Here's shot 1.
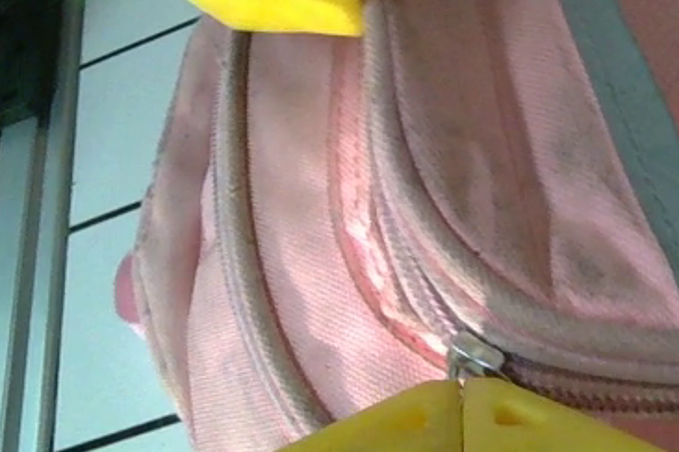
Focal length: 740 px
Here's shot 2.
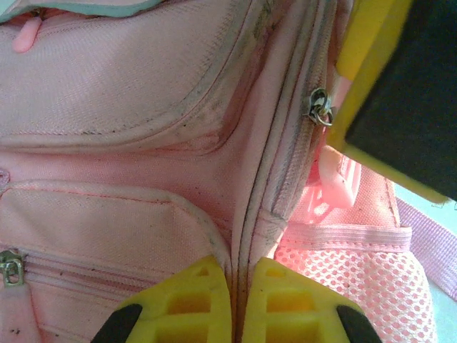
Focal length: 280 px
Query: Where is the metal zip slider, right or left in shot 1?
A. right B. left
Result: A
